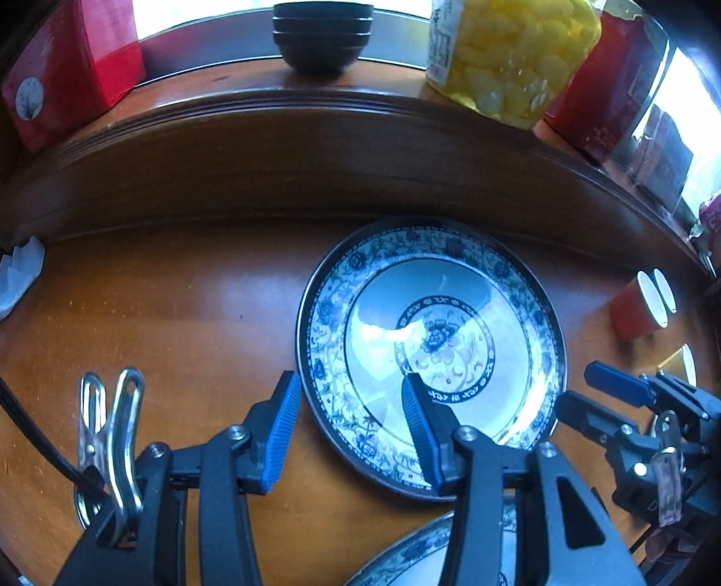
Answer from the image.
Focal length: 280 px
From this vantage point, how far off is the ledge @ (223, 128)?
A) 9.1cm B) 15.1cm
B
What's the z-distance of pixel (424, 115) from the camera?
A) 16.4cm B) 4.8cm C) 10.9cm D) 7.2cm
A
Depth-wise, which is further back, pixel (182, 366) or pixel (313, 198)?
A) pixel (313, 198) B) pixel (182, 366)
A
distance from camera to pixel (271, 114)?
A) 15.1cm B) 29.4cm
A
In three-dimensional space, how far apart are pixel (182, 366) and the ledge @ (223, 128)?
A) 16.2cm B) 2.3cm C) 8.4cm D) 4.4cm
A
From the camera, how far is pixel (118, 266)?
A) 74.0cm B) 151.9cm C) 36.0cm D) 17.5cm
D
